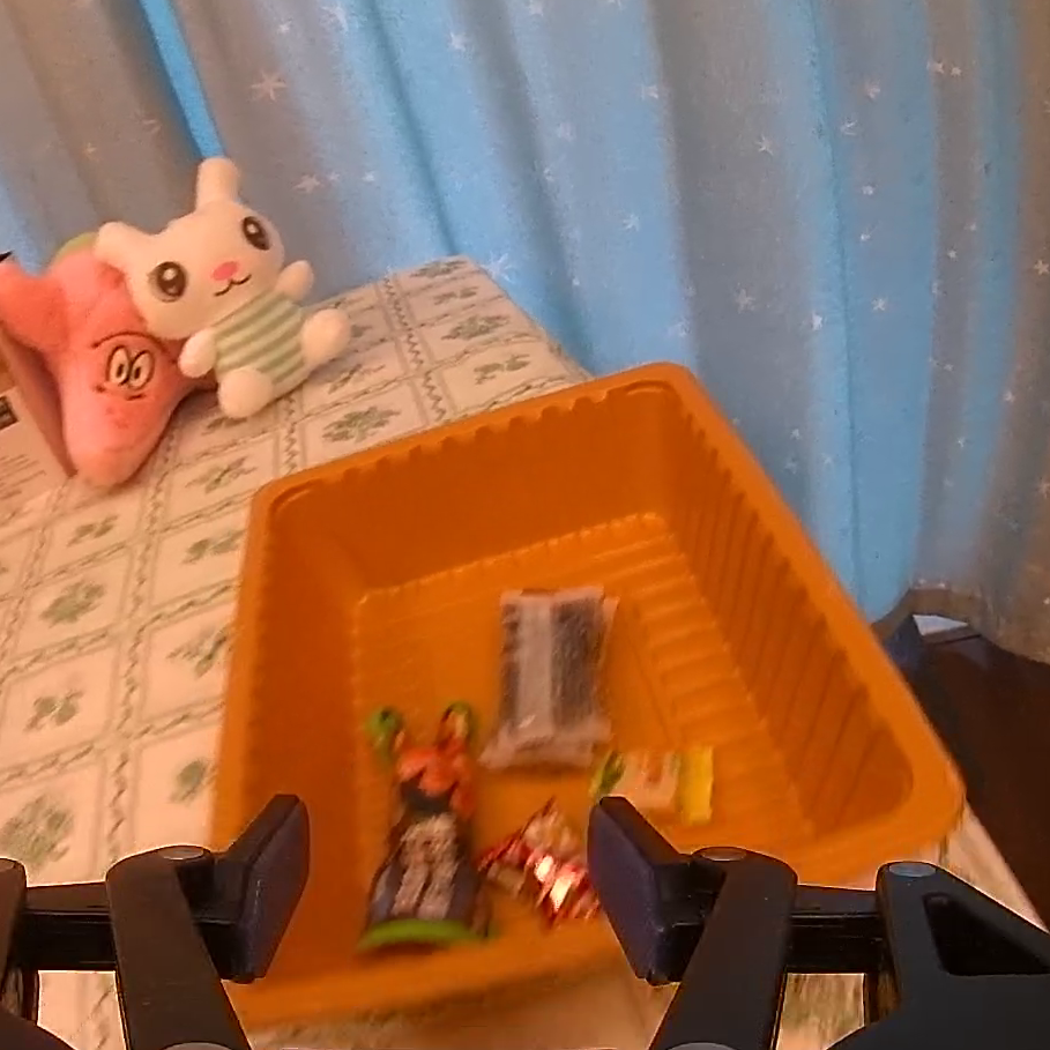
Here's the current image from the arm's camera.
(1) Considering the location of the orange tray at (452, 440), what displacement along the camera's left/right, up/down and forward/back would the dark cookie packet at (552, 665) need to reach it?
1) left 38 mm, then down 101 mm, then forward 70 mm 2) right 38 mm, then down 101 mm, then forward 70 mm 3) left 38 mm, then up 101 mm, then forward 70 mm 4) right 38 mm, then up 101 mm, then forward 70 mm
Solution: 3
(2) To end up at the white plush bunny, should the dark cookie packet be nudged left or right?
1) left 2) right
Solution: 1
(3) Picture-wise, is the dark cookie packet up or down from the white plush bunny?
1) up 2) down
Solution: 2
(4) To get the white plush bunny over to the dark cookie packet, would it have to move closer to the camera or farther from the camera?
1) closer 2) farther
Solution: 1
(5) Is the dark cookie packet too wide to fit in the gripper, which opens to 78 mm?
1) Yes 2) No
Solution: 2
